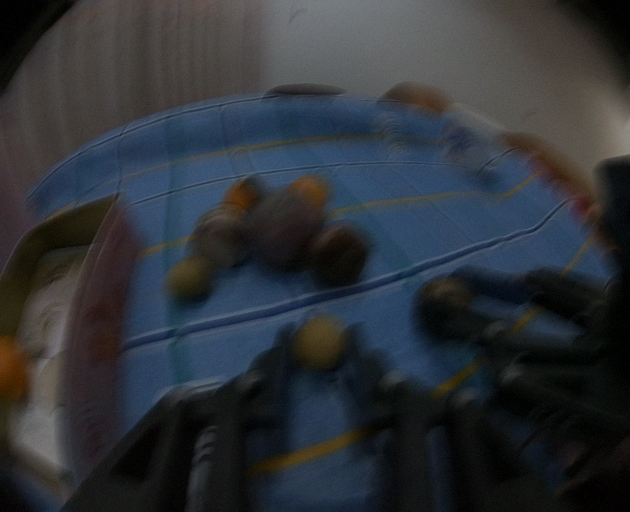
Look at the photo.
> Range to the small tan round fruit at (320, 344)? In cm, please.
10.6 centimeters
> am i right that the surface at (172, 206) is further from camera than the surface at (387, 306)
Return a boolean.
true
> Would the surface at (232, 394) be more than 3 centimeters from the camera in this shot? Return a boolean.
true
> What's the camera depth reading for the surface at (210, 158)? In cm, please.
26.1 centimeters
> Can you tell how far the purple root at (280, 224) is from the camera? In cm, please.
13.1 centimeters
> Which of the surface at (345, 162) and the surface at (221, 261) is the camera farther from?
the surface at (345, 162)
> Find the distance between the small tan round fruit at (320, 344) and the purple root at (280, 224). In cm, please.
6.7 centimeters
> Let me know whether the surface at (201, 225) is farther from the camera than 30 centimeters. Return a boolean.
false
